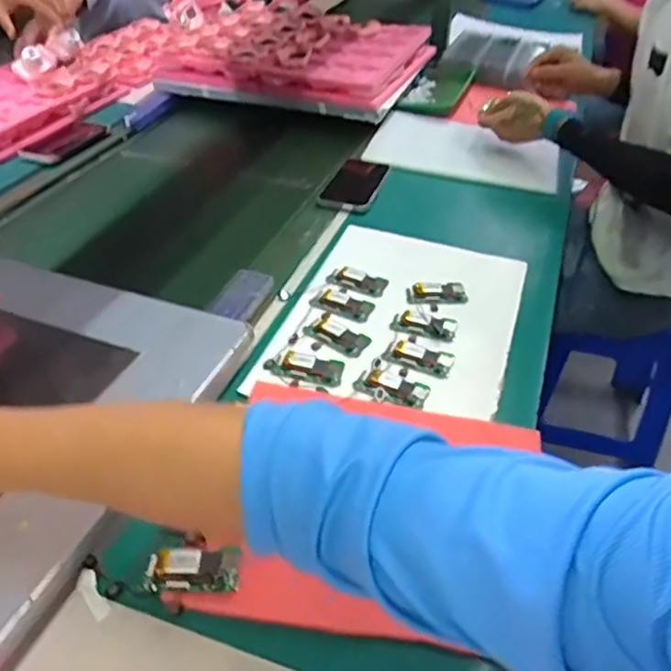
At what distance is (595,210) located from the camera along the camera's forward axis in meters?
1.085

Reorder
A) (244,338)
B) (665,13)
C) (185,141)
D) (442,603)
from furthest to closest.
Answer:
1. (185,141)
2. (665,13)
3. (244,338)
4. (442,603)

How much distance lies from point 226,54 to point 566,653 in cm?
113.4

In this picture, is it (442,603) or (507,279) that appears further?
(507,279)

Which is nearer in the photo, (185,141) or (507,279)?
(507,279)

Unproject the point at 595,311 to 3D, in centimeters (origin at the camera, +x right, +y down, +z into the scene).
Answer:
(47.4, -4.4, 111.2)

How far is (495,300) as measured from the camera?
0.729 m

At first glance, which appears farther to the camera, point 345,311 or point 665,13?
point 665,13

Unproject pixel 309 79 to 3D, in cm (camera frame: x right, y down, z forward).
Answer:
(-4.8, -47.2, 112.5)

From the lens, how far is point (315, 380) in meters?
0.622

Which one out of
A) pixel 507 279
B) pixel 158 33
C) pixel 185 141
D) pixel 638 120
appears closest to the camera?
pixel 507 279

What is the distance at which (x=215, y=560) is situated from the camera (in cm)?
45.7

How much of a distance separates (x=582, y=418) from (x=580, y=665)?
1457mm

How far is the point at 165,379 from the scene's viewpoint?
55.4 centimetres

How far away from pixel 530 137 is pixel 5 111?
2.867ft

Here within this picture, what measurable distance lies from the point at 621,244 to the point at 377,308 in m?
0.569

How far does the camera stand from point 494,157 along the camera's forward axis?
1015 mm

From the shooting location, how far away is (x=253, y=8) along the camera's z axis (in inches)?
53.17

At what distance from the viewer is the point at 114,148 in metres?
1.088

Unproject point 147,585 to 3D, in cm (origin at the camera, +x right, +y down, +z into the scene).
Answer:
(-13.8, 18.3, 44.8)

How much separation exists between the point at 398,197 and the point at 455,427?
48.1 centimetres

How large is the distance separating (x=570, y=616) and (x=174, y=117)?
1.140 meters

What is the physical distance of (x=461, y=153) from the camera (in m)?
1.051
